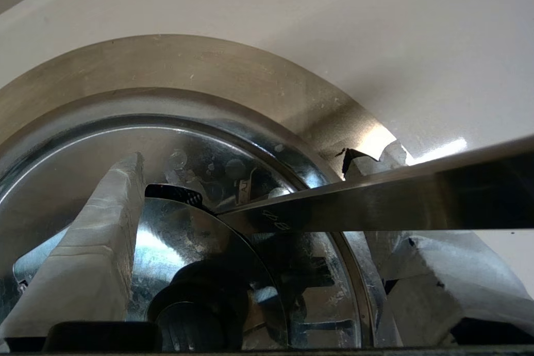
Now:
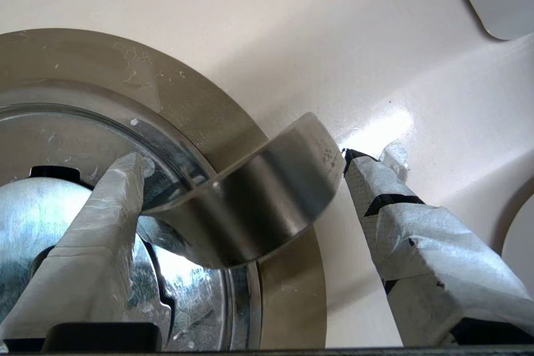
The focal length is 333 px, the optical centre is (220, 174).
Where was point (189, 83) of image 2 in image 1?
[344, 111]
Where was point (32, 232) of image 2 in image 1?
[142, 256]
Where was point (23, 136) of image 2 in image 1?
[143, 149]
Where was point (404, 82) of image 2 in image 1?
out of view
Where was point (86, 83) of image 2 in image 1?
[225, 98]
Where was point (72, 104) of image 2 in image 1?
[206, 120]
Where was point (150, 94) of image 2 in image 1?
[297, 118]
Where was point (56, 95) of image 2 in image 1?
[188, 108]
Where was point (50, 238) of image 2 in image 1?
[162, 265]
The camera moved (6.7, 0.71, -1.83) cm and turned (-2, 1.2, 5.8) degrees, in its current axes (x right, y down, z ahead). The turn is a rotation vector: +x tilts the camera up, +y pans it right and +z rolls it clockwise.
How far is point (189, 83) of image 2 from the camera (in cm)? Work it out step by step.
Match in image 1: (344, 111)
Lens distortion: small
With the camera's turn undone = (344, 111) rotated by (2, -1.2, -5.8) degrees = (330, 87)
Disparity in x = 330 - 189 = 141 px
Pixels from centre = 330 - 220 = 110 px
Depth = (focal length * move right - pixels from centre * move ahead) / disparity = (333 * 6.7 - 110 * (-1.83)) / 141 = (2231.1 - (-201.3)) / 141 = 2432.4 / 141 = 17.3 cm
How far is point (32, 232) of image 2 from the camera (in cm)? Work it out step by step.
Match in image 1: (142, 256)
Lens distortion: small
With the camera's turn undone = (142, 256) rotated by (2, -1.2, -5.8) degrees = (143, 252)
Disparity in x = 143 - 32 = 111 px
Pixels from centre = 143 - 220 = -77 px
Depth = (focal length * move right - pixels from centre * move ahead) / disparity = (333 * 6.7 - (-77) * (-1.83)) / 111 = (2231.1 - 140.91) / 111 = 2090.19 / 111 = 18.8 cm
